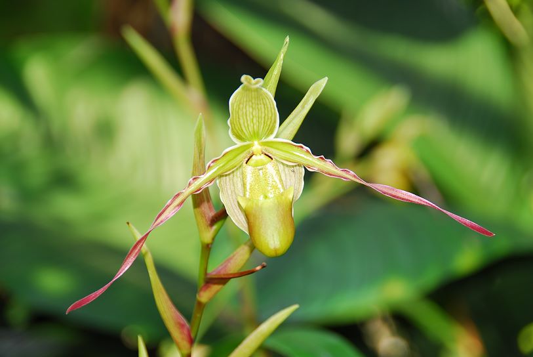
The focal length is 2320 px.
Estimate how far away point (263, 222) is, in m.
0.85
